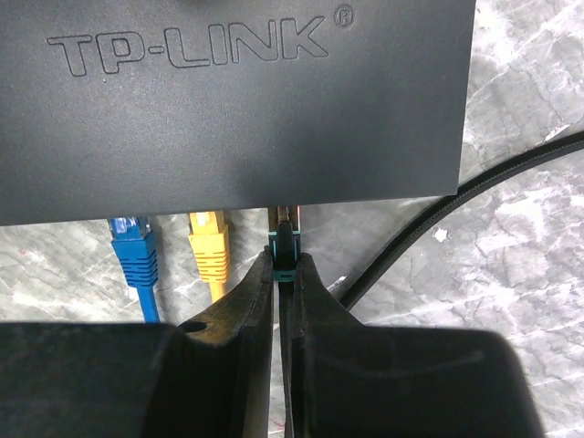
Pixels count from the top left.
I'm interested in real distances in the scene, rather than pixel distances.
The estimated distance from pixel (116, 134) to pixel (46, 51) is 2.7 centimetres.
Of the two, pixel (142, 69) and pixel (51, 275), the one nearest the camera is pixel (142, 69).
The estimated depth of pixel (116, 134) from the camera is 10.6 centimetres.
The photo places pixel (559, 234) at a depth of 15.0 centimetres.
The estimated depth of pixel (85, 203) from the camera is 11.4 centimetres.
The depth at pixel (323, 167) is 11.2 centimetres.
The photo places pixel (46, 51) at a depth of 9.7 centimetres.
